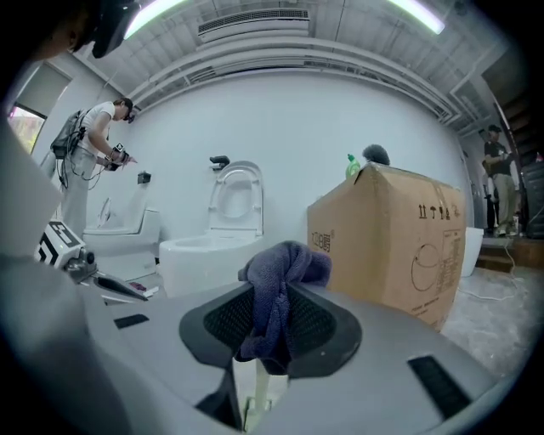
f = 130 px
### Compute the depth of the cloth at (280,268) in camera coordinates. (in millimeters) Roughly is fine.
Around 96 mm.

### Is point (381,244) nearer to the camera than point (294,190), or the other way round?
That would be point (381,244).

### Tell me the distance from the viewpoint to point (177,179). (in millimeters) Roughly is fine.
About 1153 mm from the camera.

